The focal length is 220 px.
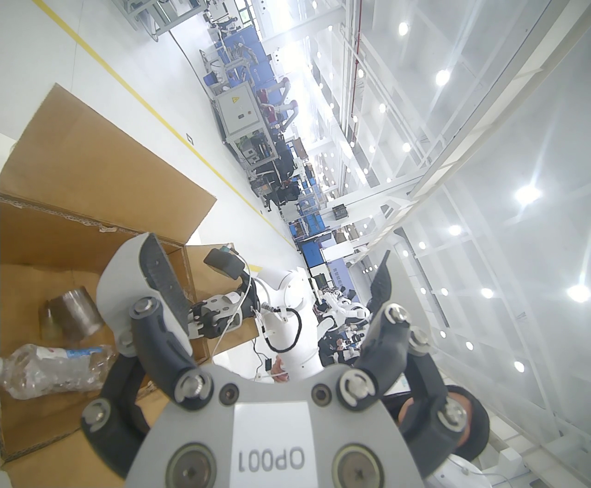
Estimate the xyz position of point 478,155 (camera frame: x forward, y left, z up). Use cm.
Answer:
(466.3, -440.1, 189.3)

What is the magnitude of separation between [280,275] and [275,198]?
230.87 inches

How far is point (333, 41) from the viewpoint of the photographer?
6.734 metres

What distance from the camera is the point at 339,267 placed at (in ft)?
26.172

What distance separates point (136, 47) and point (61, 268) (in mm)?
2996

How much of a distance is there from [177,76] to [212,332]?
386.2 centimetres

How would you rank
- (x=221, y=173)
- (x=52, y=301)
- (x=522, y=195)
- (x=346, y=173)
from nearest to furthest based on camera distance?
(x=52, y=301) → (x=221, y=173) → (x=522, y=195) → (x=346, y=173)

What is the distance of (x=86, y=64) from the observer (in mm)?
1381

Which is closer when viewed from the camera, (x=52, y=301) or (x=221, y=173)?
(x=52, y=301)

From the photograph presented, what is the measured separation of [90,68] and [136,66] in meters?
0.826

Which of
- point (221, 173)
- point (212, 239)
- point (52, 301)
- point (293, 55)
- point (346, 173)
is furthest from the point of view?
point (346, 173)

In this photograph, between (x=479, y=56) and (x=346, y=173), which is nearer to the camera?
(x=479, y=56)

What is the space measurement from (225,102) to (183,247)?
15.631 ft

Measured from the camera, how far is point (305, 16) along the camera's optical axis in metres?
5.858

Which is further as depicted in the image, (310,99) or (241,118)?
(310,99)

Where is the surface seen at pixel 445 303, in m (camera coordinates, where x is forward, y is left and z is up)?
(7.321, -5.630, -2.173)

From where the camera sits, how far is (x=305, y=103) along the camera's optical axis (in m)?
7.163

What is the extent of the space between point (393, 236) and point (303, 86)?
6228mm

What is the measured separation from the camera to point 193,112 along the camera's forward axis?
10.409 feet

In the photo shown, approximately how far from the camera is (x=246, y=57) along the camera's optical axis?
5033 millimetres

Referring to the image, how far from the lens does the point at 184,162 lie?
2.361 metres

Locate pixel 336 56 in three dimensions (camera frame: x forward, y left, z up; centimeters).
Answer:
(695.1, -182.4, 599.4)

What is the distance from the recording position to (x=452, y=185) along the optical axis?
5740 millimetres
